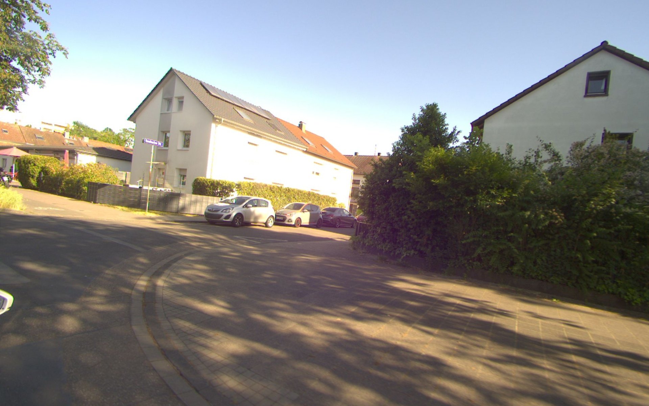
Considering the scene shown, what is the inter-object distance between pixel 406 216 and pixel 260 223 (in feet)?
31.0

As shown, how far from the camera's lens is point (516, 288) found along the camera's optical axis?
7.45 meters

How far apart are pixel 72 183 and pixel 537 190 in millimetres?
23306

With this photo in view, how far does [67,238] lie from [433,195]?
879 cm

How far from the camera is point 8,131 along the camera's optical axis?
6048cm

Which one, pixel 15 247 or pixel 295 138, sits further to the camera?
pixel 295 138

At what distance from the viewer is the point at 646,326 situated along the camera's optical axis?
5.54m

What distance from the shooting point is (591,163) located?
8327 millimetres

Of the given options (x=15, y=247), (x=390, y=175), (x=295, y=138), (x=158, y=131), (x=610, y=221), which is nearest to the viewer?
(x=15, y=247)

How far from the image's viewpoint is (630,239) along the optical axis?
6.78 metres

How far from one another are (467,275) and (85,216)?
13629 millimetres

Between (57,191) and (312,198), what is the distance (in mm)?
16480

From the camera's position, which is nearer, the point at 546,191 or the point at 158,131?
the point at 546,191

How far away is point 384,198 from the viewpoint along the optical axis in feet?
32.4

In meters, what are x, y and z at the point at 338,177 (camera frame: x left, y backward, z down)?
(-1.50, -39.23, -3.97)

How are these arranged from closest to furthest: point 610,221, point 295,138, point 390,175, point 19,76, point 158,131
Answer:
point 610,221 < point 390,175 < point 19,76 < point 158,131 < point 295,138

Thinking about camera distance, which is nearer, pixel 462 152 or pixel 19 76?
pixel 462 152

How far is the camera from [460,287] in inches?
276

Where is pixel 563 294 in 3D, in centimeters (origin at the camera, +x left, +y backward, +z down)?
(-501, -702, 166)

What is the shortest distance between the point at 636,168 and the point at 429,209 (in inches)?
196

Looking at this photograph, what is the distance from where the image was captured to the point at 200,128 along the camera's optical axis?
79.7 ft

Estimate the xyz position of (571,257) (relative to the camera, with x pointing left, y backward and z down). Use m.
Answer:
(-5.10, -6.92, 0.90)

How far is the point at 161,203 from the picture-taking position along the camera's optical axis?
1732cm
